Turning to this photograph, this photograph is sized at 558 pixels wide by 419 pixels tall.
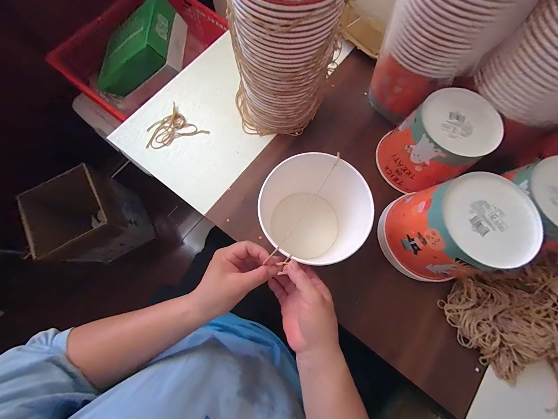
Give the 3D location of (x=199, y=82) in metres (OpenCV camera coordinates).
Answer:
(-0.193, -0.307, 0.567)

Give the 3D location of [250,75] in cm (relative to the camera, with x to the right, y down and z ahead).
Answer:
(-5.1, -24.0, 41.9)

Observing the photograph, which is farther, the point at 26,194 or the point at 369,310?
the point at 26,194

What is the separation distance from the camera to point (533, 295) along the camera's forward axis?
0.391 metres

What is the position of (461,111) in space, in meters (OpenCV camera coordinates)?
(0.306, -0.164, 0.393)

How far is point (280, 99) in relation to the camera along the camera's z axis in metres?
0.437

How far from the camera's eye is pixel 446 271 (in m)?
0.355

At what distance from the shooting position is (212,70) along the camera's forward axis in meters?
0.582

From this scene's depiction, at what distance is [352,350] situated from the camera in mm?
622

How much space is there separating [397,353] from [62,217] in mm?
1120

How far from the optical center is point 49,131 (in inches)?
35.84

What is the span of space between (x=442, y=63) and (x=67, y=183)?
1.073 metres

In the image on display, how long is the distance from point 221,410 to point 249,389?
0.205 ft

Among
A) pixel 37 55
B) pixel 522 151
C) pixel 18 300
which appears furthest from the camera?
pixel 18 300

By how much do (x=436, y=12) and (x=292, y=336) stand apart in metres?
0.490

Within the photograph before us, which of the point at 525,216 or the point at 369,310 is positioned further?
the point at 369,310

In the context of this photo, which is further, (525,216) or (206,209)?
(206,209)

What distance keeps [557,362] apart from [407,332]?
0.239m

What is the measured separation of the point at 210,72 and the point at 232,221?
39.1cm

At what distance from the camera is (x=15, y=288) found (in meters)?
0.965

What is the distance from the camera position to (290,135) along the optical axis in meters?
0.516

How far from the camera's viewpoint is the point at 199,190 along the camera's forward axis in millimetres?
473

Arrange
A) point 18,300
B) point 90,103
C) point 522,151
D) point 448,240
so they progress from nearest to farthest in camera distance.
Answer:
point 448,240, point 522,151, point 90,103, point 18,300
